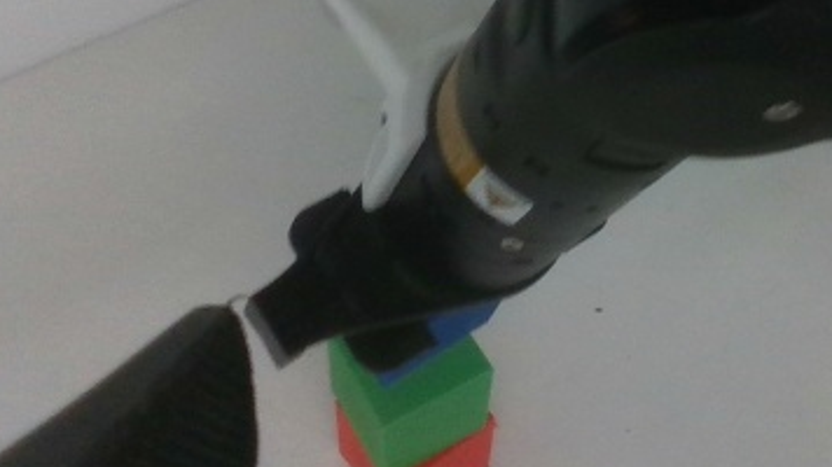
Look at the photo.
Compared with the fingertips, the green cube sits off to the side by 0.05 m left.
Depth-wise, along the approach, the green cube lies in front of the fingers by 0.26 m.
